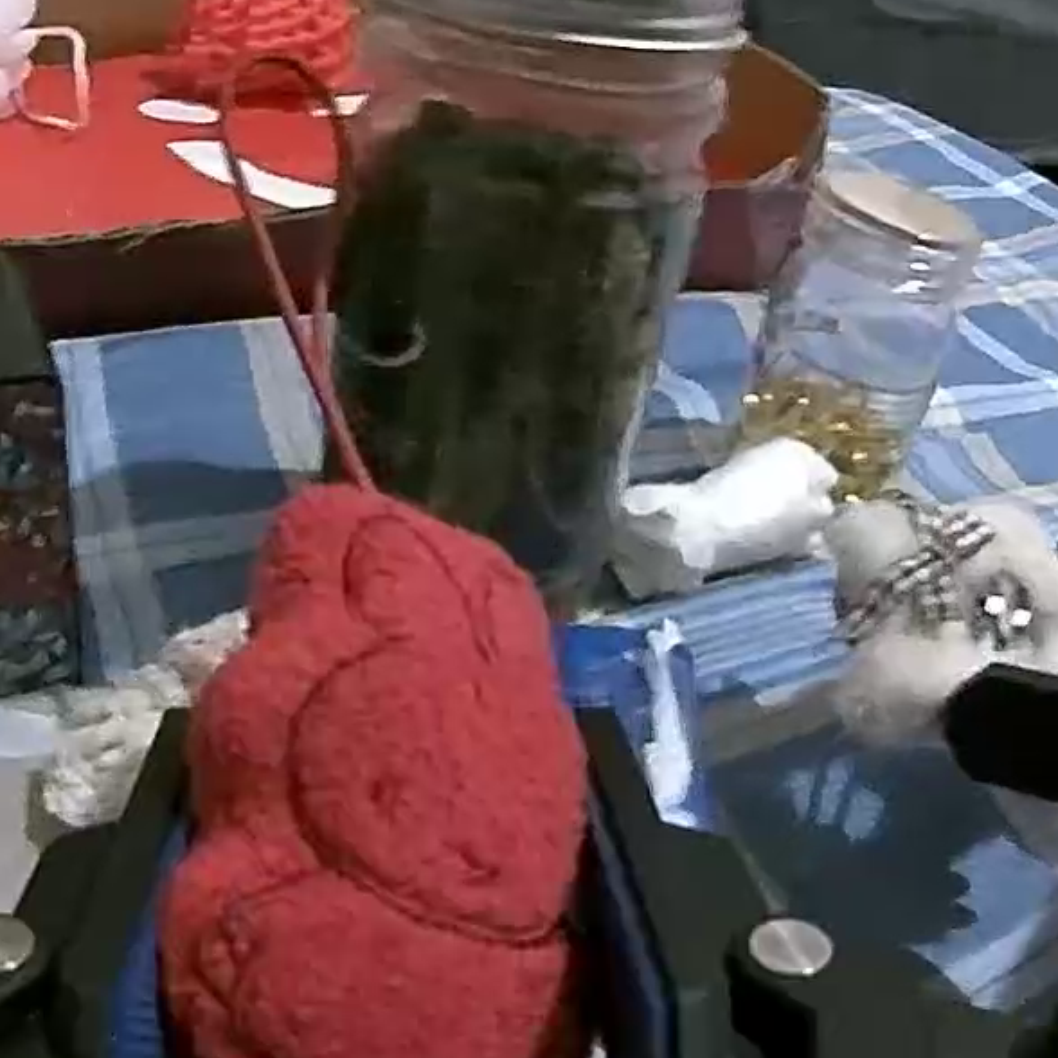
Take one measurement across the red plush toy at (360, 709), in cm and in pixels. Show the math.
Actual size ≈ 3.5 cm
Edges: (193, 709), (567, 709)
Apparent size = 567 - 193 = 374 px
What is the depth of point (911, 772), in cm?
18.7
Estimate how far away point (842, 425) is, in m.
0.228
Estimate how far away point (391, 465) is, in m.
0.182
